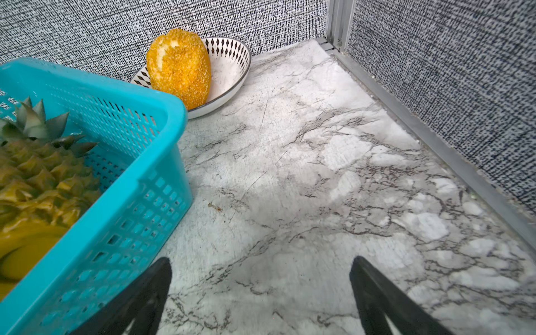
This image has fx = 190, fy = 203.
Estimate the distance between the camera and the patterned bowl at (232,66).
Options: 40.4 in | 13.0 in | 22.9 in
13.0 in
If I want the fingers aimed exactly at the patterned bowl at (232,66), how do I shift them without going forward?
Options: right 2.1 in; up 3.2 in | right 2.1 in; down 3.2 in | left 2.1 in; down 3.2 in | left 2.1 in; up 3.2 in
left 2.1 in; up 3.2 in
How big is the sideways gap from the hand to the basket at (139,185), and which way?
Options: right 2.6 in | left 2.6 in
left 2.6 in
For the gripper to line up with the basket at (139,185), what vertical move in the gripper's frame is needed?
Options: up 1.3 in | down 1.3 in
up 1.3 in
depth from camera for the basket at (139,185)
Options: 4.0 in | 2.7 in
4.0 in
